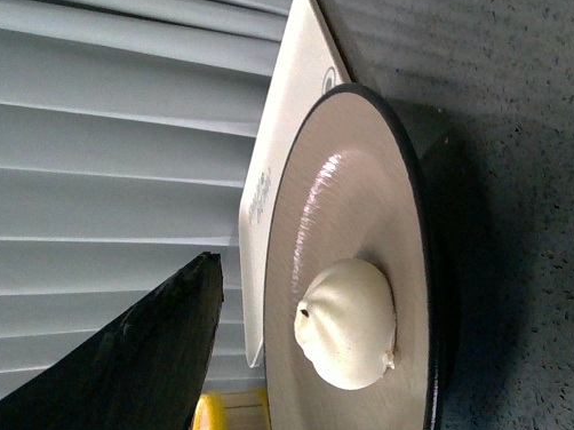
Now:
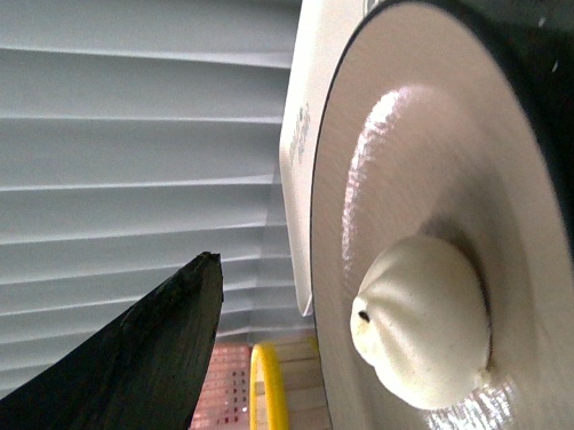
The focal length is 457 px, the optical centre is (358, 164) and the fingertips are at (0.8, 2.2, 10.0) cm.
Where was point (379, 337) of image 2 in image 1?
[315, 327]
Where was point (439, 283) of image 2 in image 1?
[360, 286]
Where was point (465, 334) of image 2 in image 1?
[377, 322]
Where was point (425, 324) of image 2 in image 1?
[349, 314]
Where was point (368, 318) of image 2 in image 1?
[308, 314]
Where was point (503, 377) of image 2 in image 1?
[403, 357]
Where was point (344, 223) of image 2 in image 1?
[295, 261]
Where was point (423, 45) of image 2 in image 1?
[357, 121]
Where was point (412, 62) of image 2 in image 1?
[350, 133]
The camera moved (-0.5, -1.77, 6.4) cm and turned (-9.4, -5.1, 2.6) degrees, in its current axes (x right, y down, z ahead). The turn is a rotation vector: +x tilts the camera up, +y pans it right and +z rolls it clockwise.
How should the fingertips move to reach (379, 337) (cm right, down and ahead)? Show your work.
Match in image 1: (315, 327)
Lens distortion: small
Corrected for the turn = (315, 327) rotated by (9.4, 5.1, -2.6) degrees = (362, 247)
Shift in y = 247 - 337 = -90 px
Pixels from centre = 247 - 164 = 83 px
Depth = (focal length × move down - pixels from centre × move ahead) / shift = (457 × (-1.77) - 83 × 6.4) / (-90) = (-808.89 - 531.2) / (-90) = -1340.09 / (-90) = 14.9 cm
Right of the camera = (x - centre x) × depth / focal length = (379 - 358) × 14.9 / 457 = 0.7 cm
Down from the camera = (y - centre y) × depth / focal length = (337 - 164) × 14.9 / 457 = 5.6 cm
Offset = (right, down, depth) - fingertips = (0.7, 5.6, 14.9) - (0.8, 2.2, 10.0) = (-0.1, 3.4, 4.9) cm
Between the fingers? no
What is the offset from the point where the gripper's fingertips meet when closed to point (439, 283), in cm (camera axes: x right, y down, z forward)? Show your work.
Match in image 1: (360, 286)
Lens distortion: small
Corrected for the turn = (360, 286) rotated by (9.4, 5.1, -2.6) degrees = (404, 208)
Shift in y = 208 - 283 = -75 px
Pixels from centre = 208 - 164 = 44 px
Depth = (focal length × move down - pixels from centre × move ahead) / shift = (457 × (-1.77) - 44 × 6.4) / (-75) = (-808.89 - 281.6) / (-75) = -1090.49 / (-75) = 14.5 cm
Right of the camera = (x - centre x) × depth / focal length = (439 - 358) × 14.5 / 457 = 2.6 cm
Down from the camera = (y - centre y) × depth / focal length = (283 - 164) × 14.5 / 457 = 3.8 cm
Offset = (right, down, depth) - fingertips = (2.6, 3.8, 14.5) - (0.8, 2.2, 10.0) = (1.8, 1.6, 4.5) cm
Between the fingers? no
